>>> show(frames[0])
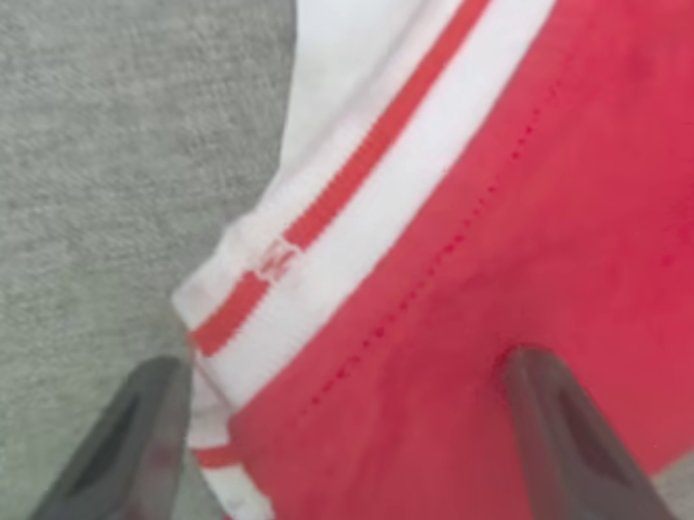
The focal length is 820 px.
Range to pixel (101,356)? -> 118 millimetres.
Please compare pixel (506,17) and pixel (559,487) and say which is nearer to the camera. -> Pixel (559,487).
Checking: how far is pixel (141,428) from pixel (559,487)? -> 45 millimetres.
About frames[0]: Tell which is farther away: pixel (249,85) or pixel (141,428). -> Pixel (249,85).
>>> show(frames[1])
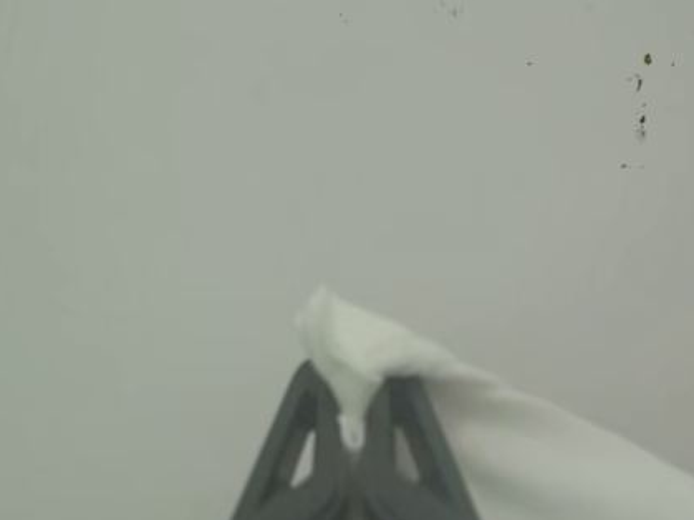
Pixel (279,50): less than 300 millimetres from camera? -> No.
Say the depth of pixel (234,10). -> 386 millimetres.
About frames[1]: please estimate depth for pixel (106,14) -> 379 millimetres.
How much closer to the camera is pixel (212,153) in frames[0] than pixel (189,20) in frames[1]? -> 262 millimetres.
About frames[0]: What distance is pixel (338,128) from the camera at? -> 119 millimetres.
